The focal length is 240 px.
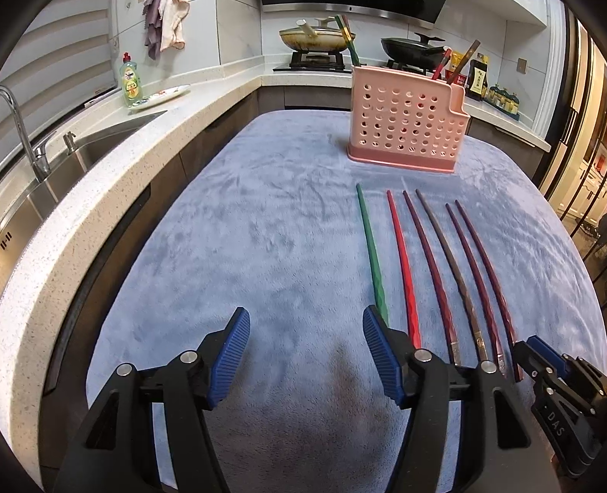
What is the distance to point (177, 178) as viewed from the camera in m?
0.350

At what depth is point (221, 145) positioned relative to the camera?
493 mm

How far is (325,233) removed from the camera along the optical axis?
0.235m

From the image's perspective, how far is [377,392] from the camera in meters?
0.135

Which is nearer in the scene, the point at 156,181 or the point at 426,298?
the point at 426,298

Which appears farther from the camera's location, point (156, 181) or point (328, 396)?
point (156, 181)

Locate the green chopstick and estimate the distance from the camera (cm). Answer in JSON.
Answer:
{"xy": [372, 248], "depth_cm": 21.8}

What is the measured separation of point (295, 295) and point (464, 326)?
15.1 cm

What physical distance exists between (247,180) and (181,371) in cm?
27.3

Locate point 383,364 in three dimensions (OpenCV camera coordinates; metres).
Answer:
(0.031, 0.046, 0.080)

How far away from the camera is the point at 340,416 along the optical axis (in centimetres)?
12.6

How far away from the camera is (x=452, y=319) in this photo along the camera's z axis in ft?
0.547

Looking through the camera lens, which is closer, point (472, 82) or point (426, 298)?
point (426, 298)

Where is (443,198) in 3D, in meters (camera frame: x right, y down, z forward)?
(0.188, -0.065, 0.275)

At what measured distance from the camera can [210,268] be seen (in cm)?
20.8

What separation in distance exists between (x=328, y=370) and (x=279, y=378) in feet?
0.112

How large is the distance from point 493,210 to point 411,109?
0.614 ft

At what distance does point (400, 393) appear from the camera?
6.0 centimetres
